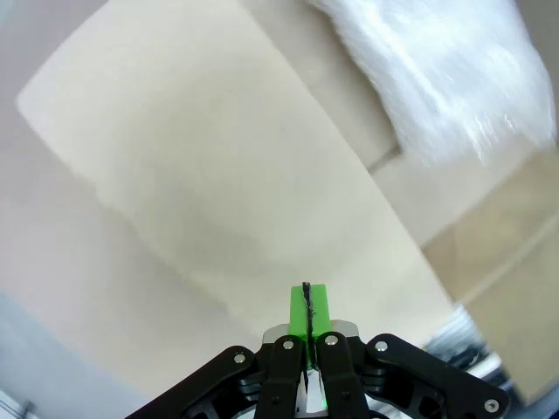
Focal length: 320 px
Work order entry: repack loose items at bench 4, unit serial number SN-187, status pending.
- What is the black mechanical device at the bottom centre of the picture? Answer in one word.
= Gripper
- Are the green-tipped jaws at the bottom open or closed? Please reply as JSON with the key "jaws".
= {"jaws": "closed"}
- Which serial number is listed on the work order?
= The serial number listed is SN-187.
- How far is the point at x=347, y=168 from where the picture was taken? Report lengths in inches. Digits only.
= 7.3
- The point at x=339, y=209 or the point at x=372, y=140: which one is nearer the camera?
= point at x=339, y=209
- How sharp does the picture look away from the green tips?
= Soft and rather blurry
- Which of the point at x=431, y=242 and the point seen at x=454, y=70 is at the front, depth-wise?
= point seen at x=454, y=70
